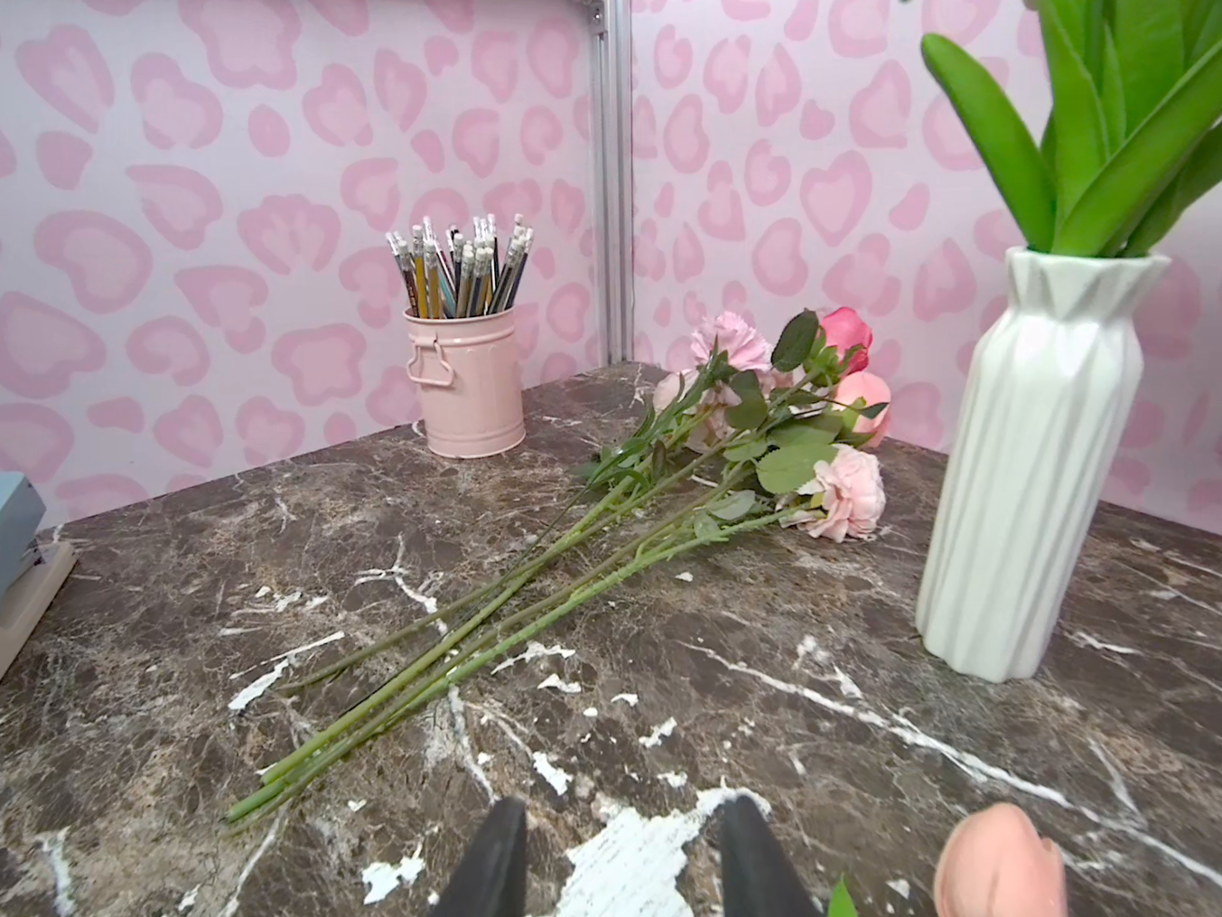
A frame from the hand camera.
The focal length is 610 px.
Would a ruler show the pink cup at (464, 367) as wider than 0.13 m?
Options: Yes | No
No
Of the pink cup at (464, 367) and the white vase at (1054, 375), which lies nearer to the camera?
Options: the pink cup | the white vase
the white vase
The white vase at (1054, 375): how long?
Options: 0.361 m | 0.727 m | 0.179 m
0.179 m
